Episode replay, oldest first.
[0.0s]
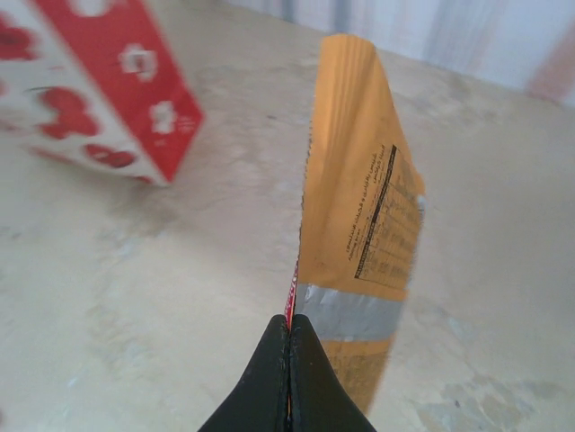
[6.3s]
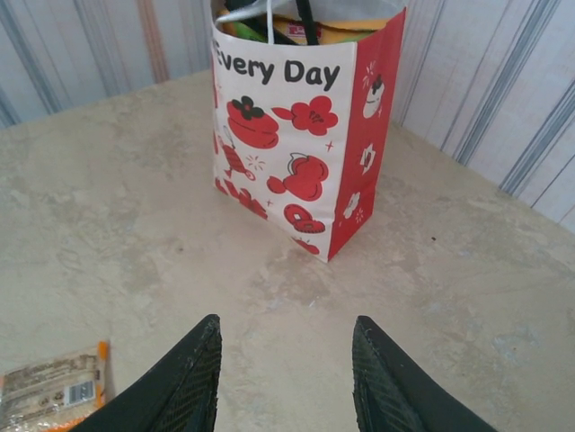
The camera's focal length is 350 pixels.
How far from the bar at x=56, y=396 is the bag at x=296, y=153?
12.2 in
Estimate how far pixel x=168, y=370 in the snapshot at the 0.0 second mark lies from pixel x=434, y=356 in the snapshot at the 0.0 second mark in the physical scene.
9.5 in
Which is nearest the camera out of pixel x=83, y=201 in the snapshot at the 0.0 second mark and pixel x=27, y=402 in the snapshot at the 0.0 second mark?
Pixel x=27, y=402 in the snapshot at the 0.0 second mark
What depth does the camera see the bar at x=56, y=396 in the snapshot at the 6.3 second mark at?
12.4 in
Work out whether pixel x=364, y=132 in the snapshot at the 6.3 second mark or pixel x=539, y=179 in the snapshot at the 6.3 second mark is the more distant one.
Pixel x=539, y=179 in the snapshot at the 6.3 second mark
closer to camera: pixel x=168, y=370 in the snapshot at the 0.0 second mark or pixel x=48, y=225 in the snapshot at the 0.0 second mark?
Pixel x=168, y=370 in the snapshot at the 0.0 second mark
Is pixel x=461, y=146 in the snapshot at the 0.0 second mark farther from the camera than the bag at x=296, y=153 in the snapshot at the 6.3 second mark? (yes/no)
Yes
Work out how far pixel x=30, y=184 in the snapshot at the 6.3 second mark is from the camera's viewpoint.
20.3 in
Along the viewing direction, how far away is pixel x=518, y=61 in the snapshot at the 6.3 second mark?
17.9 in
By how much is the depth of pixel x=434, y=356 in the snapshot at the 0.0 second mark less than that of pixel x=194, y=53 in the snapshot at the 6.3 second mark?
19.1 in
